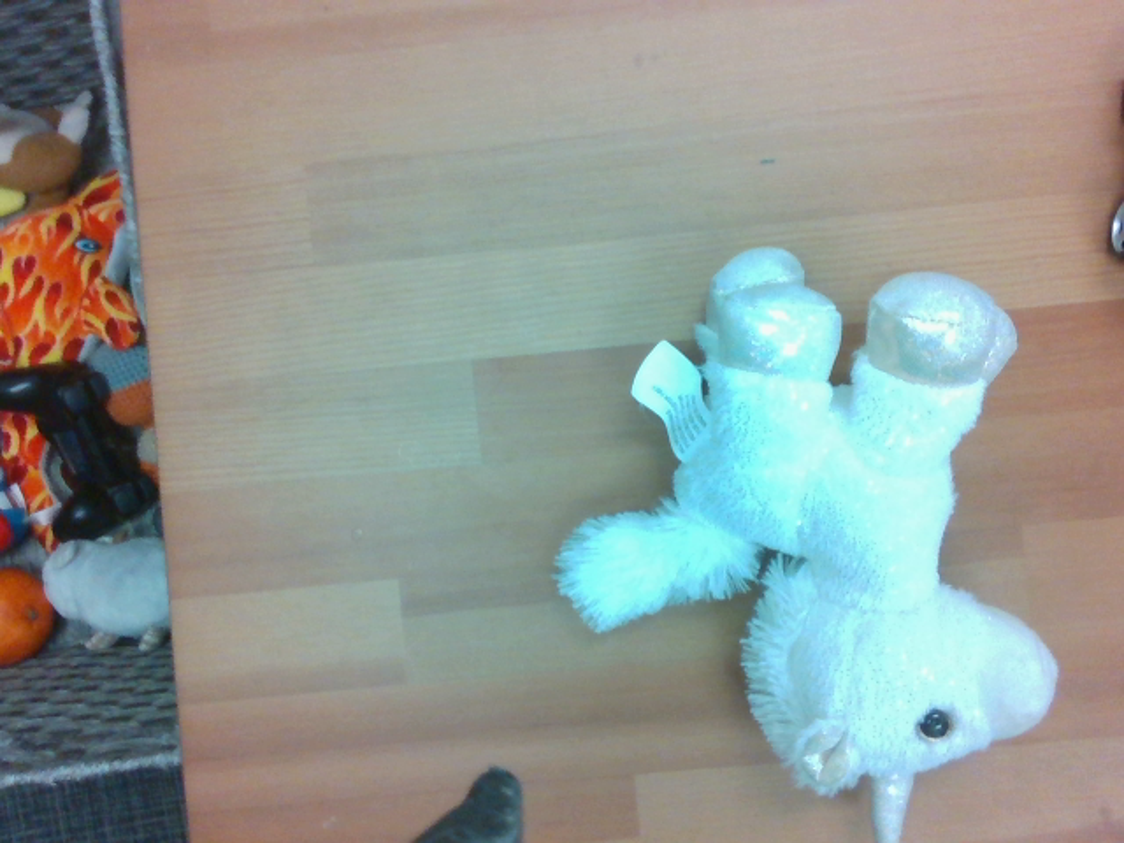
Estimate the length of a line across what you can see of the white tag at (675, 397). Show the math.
Real size ≈ 3.8 cm
Edges: (646, 356), (704, 436)
Size in pixels = √((704 - 646)² + (436 - 356)²) = 99 px
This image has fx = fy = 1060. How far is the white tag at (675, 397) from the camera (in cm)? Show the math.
Distance from the camera = focal length · real size / size in pixels = 1060 · 3.8 / 99 = 40.7 cm
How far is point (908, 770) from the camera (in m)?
0.383
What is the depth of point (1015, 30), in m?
0.440
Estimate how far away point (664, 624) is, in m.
0.438
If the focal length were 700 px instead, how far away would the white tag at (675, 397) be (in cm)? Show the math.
Distance from the camera = focal length · real size / size in pixels = 700 · 3.8 / 99 = 26.9 cm
